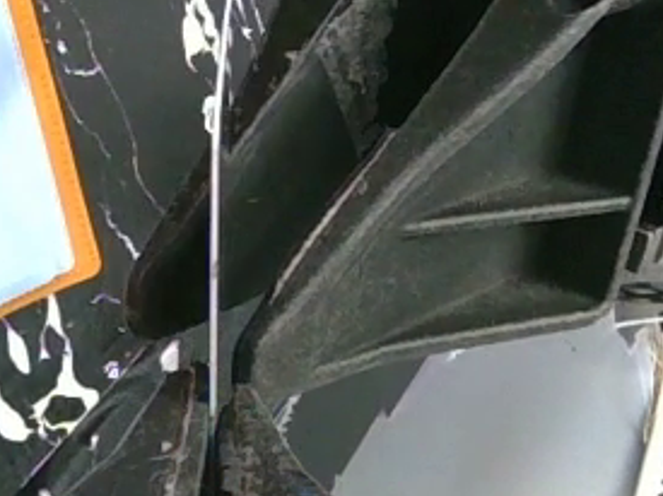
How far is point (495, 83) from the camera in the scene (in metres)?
0.163

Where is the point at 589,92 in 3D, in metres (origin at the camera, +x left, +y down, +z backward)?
(-0.044, -0.027, -0.186)

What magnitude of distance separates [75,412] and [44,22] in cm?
12.4

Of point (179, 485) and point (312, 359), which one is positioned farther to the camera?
point (312, 359)

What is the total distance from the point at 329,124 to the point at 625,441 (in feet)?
2.408

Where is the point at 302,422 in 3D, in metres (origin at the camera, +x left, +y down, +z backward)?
(0.013, 0.074, -0.442)

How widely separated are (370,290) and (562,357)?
0.586 m

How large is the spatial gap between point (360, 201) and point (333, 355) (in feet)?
0.081

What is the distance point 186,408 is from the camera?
12.1 cm

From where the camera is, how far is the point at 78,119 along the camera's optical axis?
330 mm

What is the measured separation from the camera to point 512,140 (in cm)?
18.0

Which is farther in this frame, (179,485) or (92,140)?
(92,140)

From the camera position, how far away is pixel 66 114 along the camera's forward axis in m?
0.324

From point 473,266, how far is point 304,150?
0.036 m

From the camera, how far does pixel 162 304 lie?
0.564 ft

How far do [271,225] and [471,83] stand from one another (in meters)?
0.044

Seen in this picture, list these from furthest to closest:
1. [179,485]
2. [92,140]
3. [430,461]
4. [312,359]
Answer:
[430,461] > [92,140] > [312,359] > [179,485]

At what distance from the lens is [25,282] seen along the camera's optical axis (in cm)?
29.7

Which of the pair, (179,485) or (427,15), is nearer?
(179,485)

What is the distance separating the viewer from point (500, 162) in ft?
0.592

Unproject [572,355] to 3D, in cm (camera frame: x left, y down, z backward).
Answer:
(-16.6, 7.5, -74.9)

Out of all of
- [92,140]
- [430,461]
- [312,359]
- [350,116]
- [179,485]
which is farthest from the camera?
[430,461]

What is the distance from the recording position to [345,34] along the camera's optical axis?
0.183 meters
